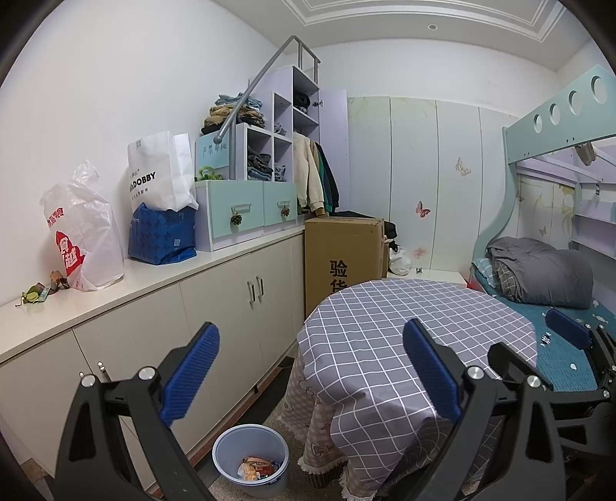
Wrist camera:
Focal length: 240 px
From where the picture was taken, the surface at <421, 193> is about 1.73 meters away.
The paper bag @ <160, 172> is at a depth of 0.70 meters.
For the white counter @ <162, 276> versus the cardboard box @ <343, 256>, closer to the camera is the white counter.
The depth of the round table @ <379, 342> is 0.44 meters.
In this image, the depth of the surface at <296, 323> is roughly 1.49 meters.
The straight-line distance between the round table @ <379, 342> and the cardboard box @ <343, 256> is 0.94 meters.
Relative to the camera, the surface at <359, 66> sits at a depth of 1.61 meters.
